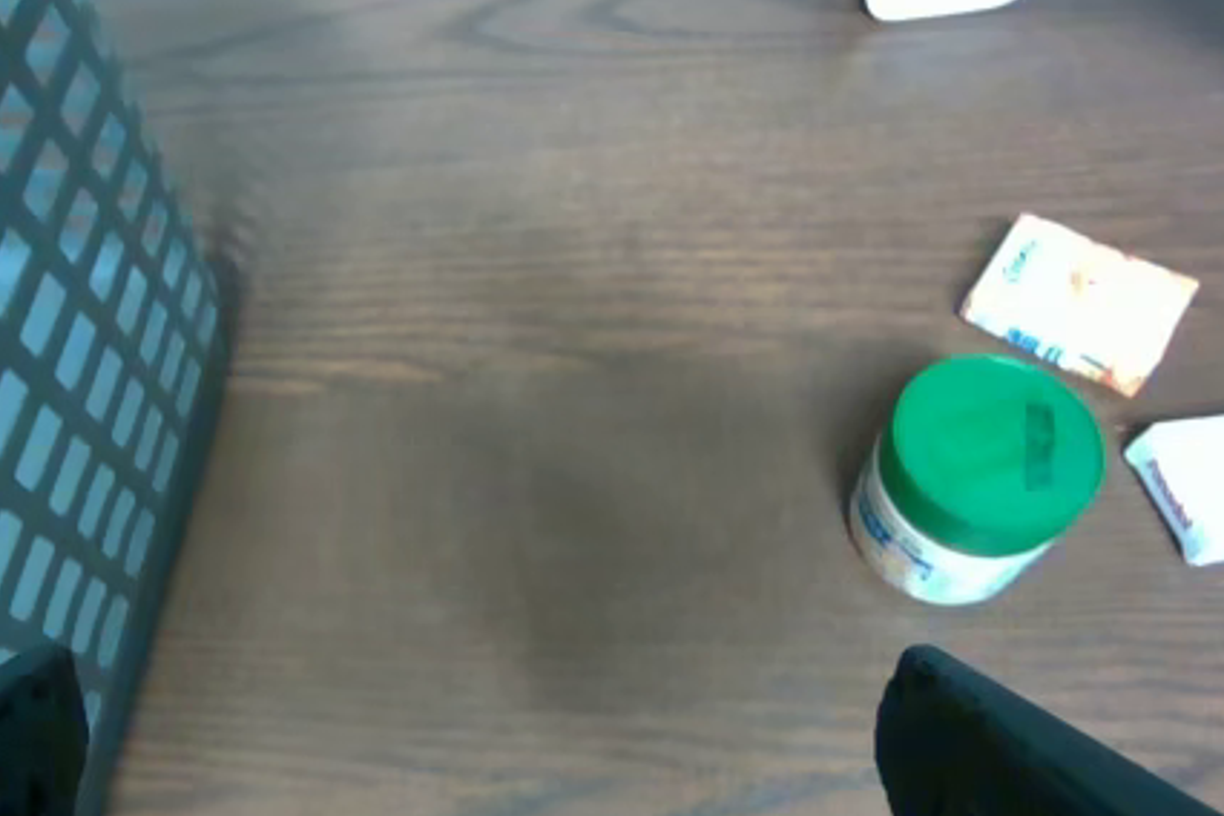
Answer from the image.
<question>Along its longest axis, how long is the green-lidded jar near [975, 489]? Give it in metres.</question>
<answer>It measures roughly 0.095 metres.</answer>
